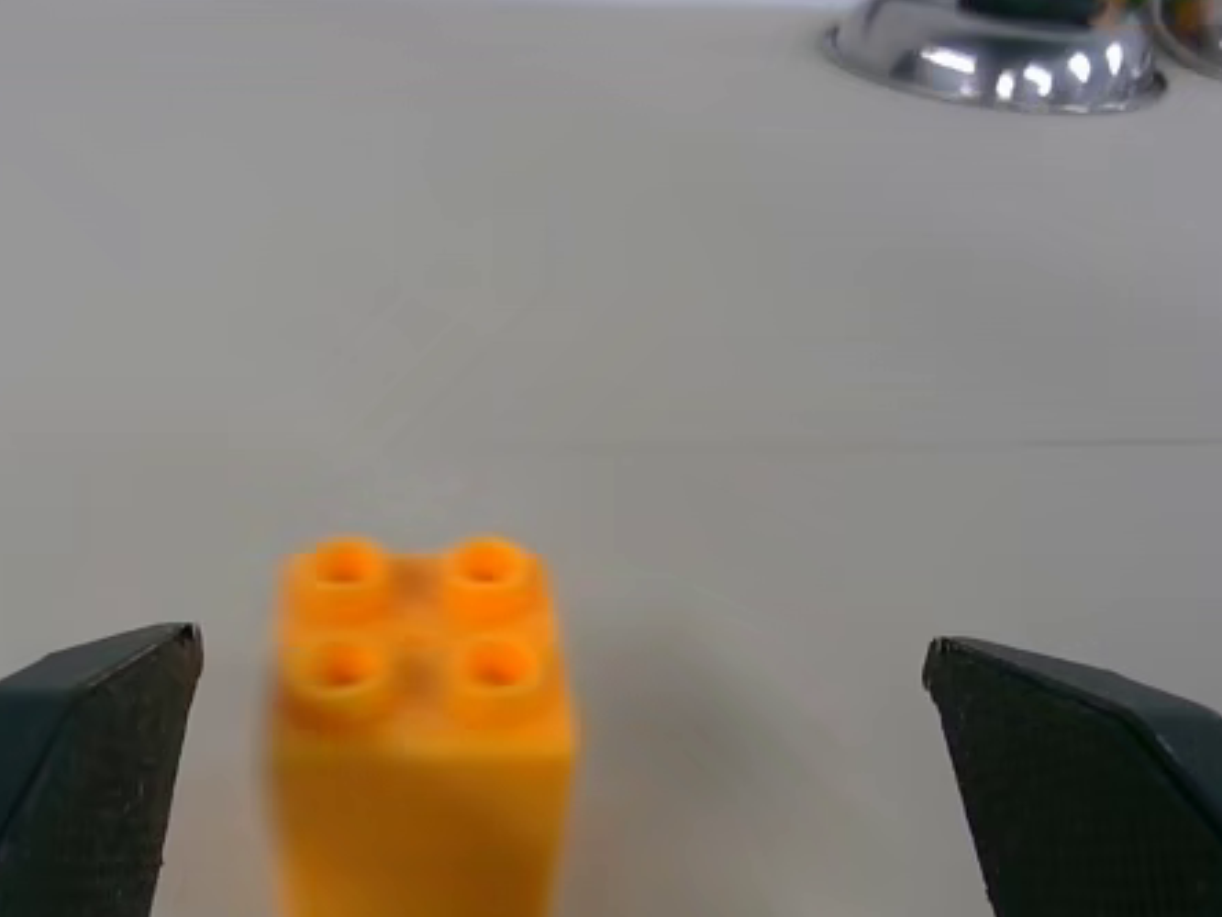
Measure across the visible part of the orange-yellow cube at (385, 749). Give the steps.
True size ~ 3.3 cm
Opposite edges: (268, 749), (573, 749)
Apparent size = 573 - 268 = 305 px
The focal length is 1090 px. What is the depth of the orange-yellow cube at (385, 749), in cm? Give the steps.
Distance = focal length * true size / apparent size = 1090 * 3.3 / 305 = 11.8 cm
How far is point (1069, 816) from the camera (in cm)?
7.8
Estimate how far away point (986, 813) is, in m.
0.091
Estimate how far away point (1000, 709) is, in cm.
8.9
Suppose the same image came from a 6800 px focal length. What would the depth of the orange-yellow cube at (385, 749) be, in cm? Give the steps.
Distance = focal length * true size / apparent size = 6800 * 3.3 / 305 = 73.6 cm
